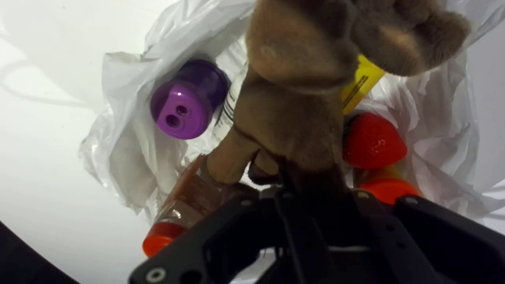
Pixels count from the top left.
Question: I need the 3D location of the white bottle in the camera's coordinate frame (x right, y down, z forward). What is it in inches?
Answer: (-0.9, -0.7, 8.7)

